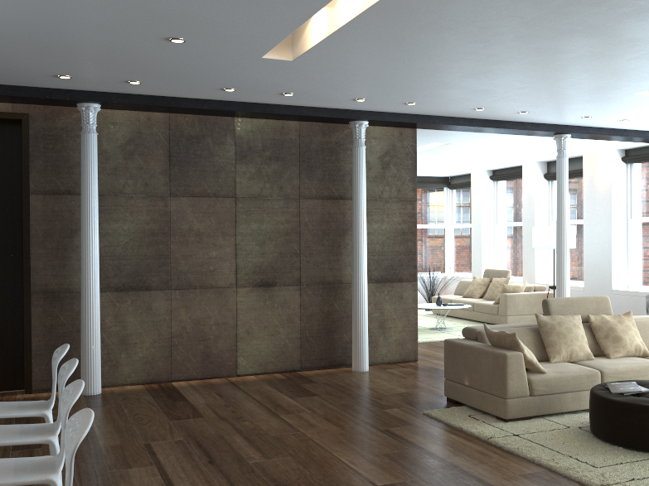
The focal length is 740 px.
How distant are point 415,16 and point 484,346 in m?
2.95

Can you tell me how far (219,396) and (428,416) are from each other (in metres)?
2.17

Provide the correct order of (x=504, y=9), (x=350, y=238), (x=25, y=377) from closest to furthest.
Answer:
(x=504, y=9)
(x=25, y=377)
(x=350, y=238)

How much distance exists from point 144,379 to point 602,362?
4.64m

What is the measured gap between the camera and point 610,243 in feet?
39.2

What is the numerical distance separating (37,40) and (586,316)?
5398 mm

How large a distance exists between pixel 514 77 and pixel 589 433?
125 inches

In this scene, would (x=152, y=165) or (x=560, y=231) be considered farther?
(x=560, y=231)

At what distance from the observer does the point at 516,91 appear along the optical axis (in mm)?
7247

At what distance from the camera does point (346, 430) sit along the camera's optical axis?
5887mm

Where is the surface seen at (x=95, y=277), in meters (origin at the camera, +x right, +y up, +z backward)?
(-2.27, -0.35, -7.45)

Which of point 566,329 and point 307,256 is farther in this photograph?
point 307,256

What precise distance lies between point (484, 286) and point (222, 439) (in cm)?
897

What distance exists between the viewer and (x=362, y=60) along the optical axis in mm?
5999

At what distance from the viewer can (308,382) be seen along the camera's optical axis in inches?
311

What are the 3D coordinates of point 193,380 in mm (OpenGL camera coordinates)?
(-1426, -1503, -8115)

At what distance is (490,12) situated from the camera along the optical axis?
4708mm

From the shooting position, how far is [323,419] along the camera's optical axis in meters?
6.26

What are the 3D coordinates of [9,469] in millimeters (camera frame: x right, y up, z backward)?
(-1500, -1084, -3590)

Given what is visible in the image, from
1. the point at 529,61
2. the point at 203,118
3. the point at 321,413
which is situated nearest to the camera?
the point at 529,61

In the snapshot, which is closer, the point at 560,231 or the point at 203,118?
the point at 203,118

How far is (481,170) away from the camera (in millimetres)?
15553

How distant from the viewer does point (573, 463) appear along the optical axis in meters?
4.84
